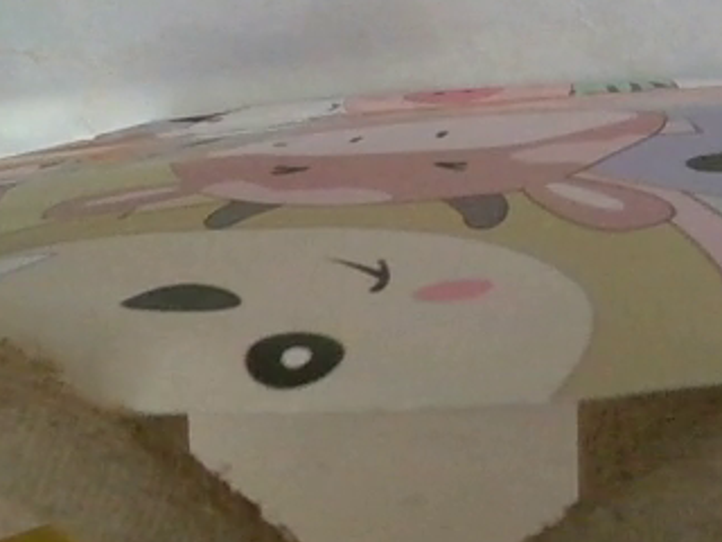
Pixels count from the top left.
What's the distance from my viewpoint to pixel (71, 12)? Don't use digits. thirty-three centimetres
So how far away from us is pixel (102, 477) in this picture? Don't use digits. six centimetres
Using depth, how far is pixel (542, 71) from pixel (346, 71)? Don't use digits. seven centimetres
